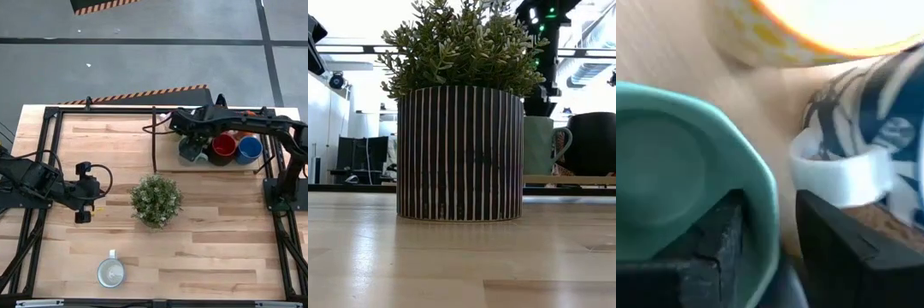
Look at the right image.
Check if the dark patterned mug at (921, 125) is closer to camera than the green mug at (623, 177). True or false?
True
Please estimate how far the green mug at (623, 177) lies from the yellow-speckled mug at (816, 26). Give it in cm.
Around 11.7 cm, point to point.
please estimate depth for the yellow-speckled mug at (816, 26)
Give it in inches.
Maybe 3.1 in.
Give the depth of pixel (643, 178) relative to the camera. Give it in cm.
Estimated at 14.5 cm.
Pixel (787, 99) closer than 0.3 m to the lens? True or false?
True
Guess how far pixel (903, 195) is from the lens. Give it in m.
The depth is 0.106 m.
